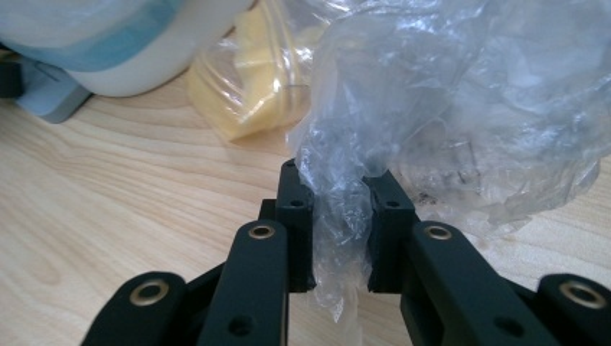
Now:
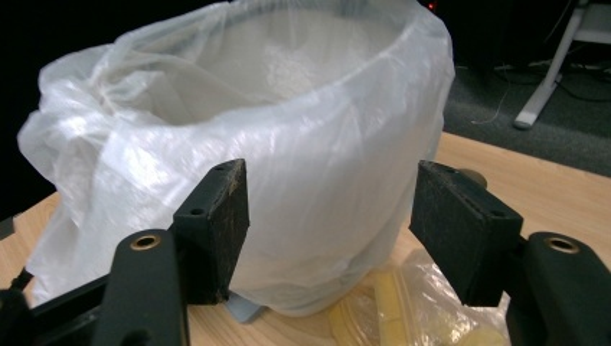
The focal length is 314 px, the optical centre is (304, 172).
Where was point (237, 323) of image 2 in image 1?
[47, 122]
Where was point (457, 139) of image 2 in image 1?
out of view
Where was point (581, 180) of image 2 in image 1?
out of view
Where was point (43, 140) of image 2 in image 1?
out of view
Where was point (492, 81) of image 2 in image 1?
out of view
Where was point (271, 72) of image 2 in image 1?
out of view
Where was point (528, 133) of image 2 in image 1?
out of view
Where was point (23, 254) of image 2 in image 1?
out of view
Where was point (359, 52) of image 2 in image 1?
out of view
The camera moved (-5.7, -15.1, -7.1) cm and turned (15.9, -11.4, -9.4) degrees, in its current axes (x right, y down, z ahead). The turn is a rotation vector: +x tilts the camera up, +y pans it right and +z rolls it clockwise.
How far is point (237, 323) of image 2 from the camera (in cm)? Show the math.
Same point in image 1: (47, 122)
Lens distortion: small
With the camera's turn undone = (47, 122) rotated by (-15.9, 11.4, 9.4) degrees = (144, 179)
Shift in y = 179 − 323 = -144 px
Pixels from centre = 179 − 172 = 7 px
Depth = (focal length × move down − pixels from centre × move ahead) ÷ shift = (314 × (-15.1) − 7 × (-7.1)) ÷ (-144) = (-4741.4 − (-49.7)) ÷ (-144) = -4691.7 ÷ (-144) = 32.6 cm
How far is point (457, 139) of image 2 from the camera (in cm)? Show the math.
Same point in image 1: out of view, so can't triangulate
Depth by eye ≈ 46.2 cm
